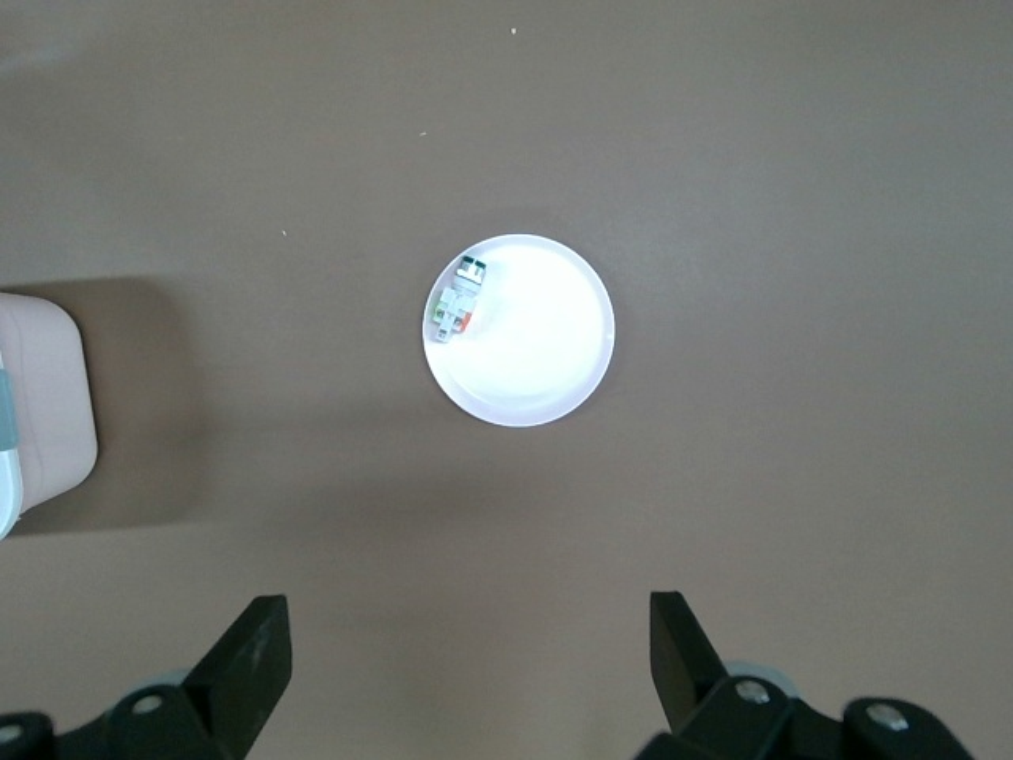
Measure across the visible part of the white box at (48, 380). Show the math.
Physical span: about 18.4 cm
Opposite edges: (48, 303), (48, 497)
Span in the image = 497 - 303 = 194 px
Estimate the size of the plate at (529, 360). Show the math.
Physical span: about 18.5 cm
Opposite edges: (518, 235), (518, 426)
Span in the image = 426 - 235 = 191 px
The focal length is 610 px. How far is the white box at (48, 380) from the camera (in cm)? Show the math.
Depth = focal length * physical span / span in the image = 610 * 18.4 / 194 = 57.9 cm
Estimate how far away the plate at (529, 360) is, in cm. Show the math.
Depth = focal length * physical span / span in the image = 610 * 18.5 / 191 = 59.1 cm
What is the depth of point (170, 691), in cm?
10.8
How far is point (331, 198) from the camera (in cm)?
59.9
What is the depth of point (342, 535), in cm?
63.2
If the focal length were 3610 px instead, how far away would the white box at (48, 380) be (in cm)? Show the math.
Depth = focal length * physical span / span in the image = 3610 * 18.4 / 194 = 342.4 cm
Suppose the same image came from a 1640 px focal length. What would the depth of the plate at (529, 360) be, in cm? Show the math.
Depth = focal length * physical span / span in the image = 1640 * 18.5 / 191 = 158.8 cm
